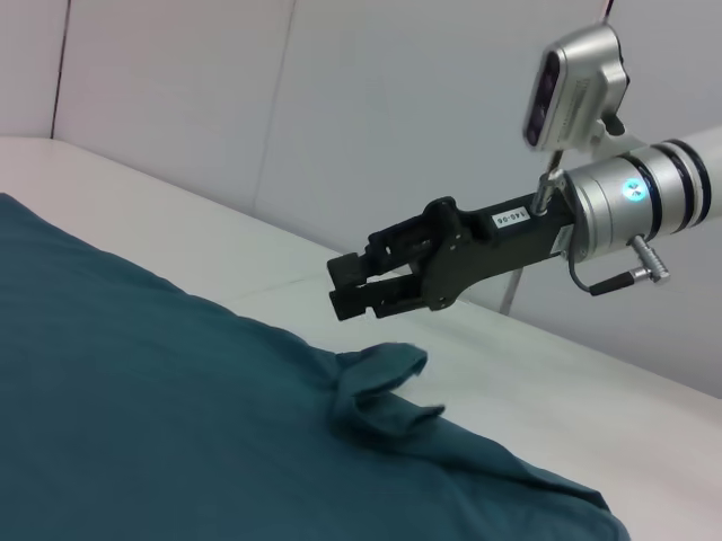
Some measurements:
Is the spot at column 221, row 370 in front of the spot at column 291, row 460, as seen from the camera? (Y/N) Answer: N
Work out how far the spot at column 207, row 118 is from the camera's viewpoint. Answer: About 997 mm
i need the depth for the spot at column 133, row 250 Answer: About 702 mm
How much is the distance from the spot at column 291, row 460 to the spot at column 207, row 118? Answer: About 704 mm
